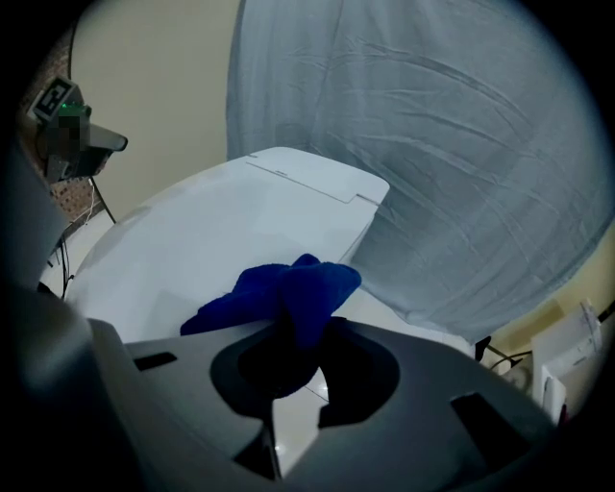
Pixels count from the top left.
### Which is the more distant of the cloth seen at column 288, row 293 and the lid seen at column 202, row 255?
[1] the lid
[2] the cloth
[1] the lid

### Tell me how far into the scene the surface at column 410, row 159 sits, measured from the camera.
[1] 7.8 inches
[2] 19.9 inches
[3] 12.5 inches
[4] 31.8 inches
[3] 12.5 inches

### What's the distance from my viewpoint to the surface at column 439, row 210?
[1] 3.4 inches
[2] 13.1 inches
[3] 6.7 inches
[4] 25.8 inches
[2] 13.1 inches

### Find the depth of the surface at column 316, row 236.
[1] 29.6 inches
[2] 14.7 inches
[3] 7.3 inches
[3] 7.3 inches

